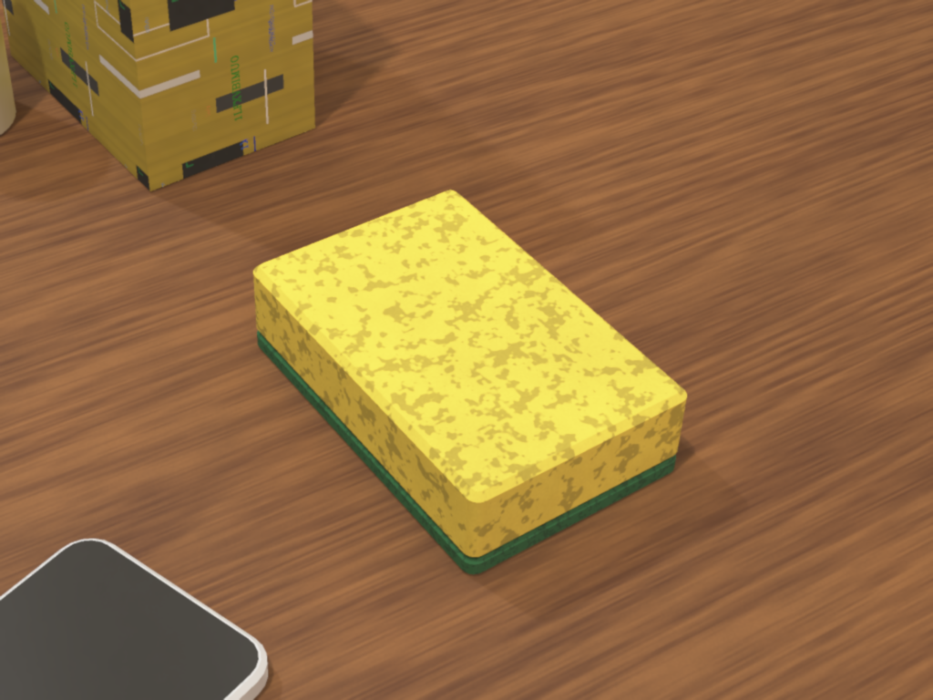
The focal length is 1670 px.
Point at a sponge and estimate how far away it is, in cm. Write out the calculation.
Position in the image: (467, 377)
Endpoints: (364, 460), (559, 282)
Apparent span = √((559 - 364)² + (460 - 282)²) = 264 px
Real span ≈ 7.8 cm
Distance from the camera = focal length × real span / apparent span = 1670 × 7.8 / 264 = 49.3 cm
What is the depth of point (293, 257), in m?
0.493
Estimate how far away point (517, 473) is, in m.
0.431
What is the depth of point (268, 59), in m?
0.564
